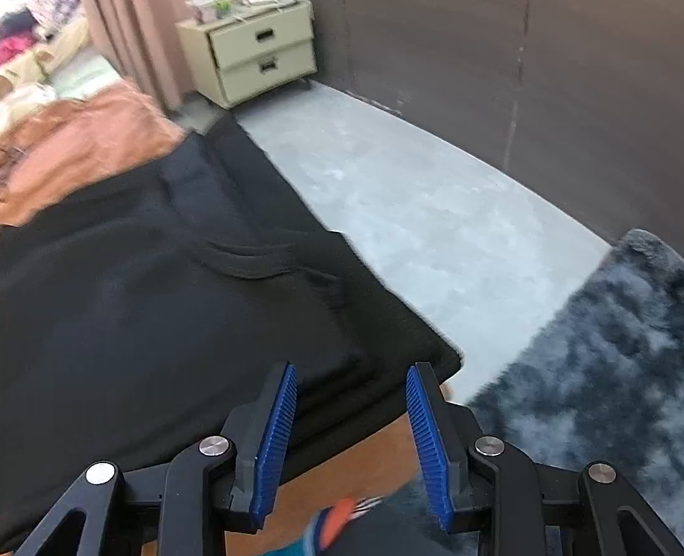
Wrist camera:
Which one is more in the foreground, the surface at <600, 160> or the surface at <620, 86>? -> the surface at <620, 86>
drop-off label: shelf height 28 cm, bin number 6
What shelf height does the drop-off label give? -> 28 cm
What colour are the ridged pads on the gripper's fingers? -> The ridged pads are blue.
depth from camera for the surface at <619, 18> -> 0.654 m
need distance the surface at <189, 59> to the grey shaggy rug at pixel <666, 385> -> 1.970 m
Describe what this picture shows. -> A gripper is held over dark folded clothing on a surface, with a shaggy rug, a pale floor and a small set of drawers beyond.
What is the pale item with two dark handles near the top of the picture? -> It is a small cabinet with two drawers.
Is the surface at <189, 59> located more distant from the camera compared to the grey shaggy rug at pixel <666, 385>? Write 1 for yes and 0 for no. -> 1
